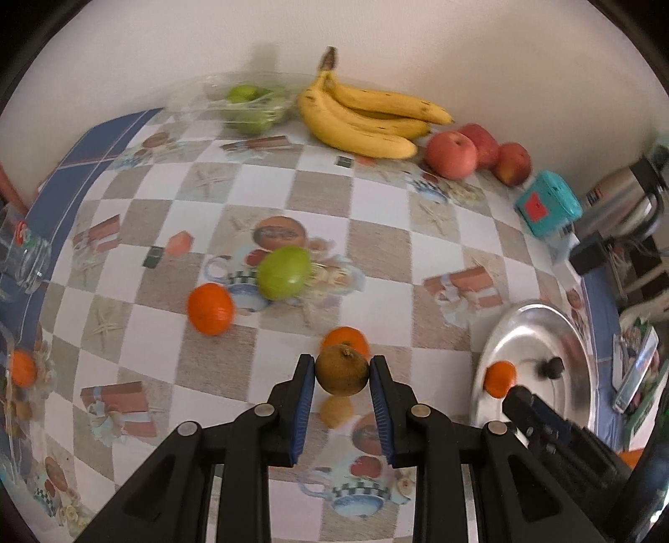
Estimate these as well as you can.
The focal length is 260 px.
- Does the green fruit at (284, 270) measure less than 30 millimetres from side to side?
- no
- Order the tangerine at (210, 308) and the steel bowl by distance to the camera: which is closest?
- the tangerine
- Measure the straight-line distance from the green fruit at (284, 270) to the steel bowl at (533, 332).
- about 286 millimetres
